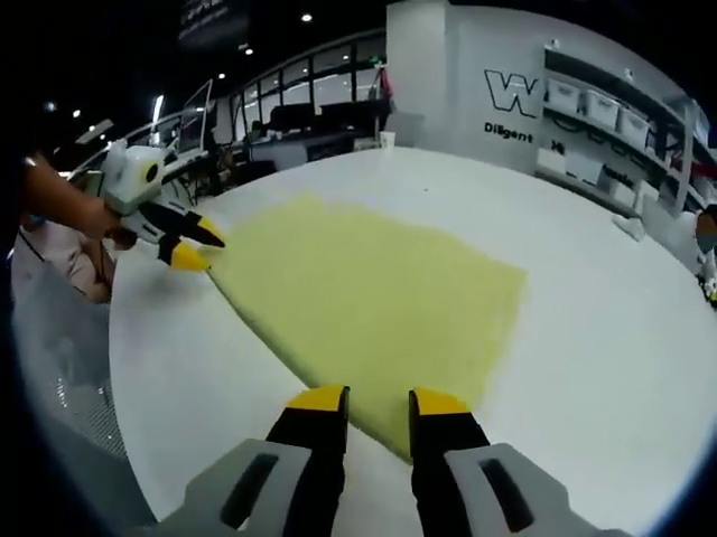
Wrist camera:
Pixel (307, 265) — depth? around 25.2cm
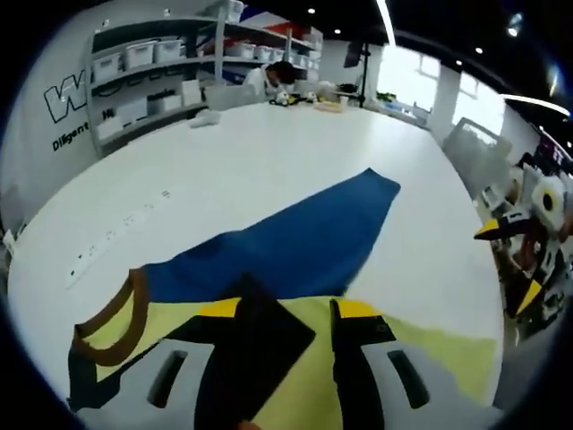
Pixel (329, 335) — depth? around 13.7cm
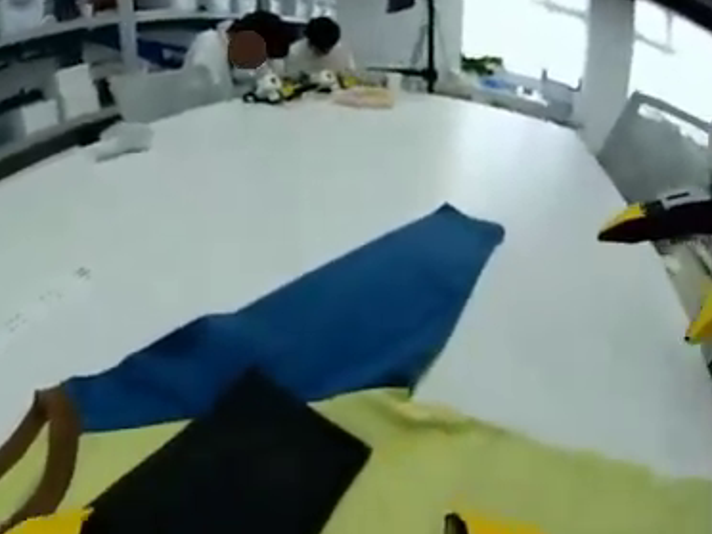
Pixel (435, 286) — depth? around 33.4cm
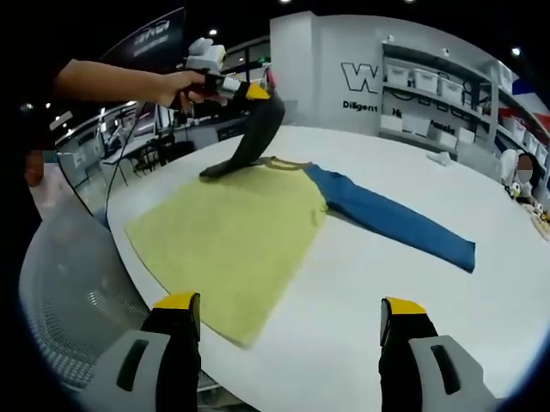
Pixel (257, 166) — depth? around 48.9cm
